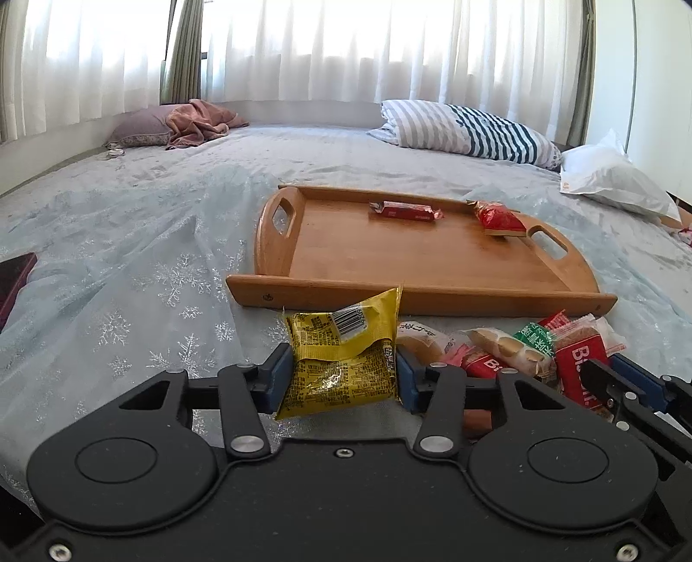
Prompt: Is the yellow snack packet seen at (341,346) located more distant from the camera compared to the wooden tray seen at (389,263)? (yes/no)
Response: No

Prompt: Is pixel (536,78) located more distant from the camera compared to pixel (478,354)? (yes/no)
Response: Yes

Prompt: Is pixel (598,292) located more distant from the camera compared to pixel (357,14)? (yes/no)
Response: No

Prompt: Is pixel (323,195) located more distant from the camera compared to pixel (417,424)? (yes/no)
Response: Yes

